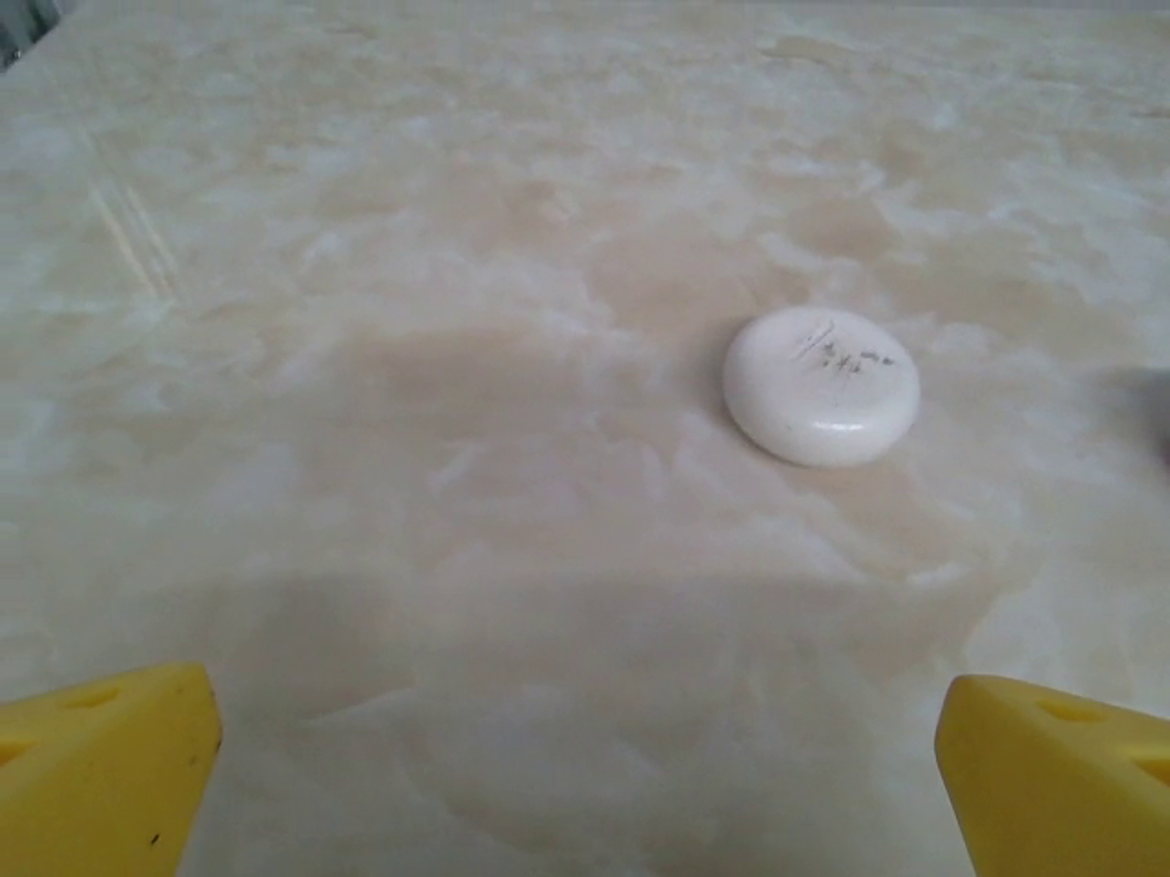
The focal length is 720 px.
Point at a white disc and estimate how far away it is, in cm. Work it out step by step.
Position in the image: (821, 384)
Opposite edges: (723, 386), (920, 386)
Span in the image = 920 − 723 = 197 px
Physical span ≈ 4.9 cm
Depth = focal length × physical span / span in the image = 720 × 4.9 / 197 = 17.9 cm
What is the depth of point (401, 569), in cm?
16.7
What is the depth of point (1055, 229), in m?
0.252
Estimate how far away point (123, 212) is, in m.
0.254
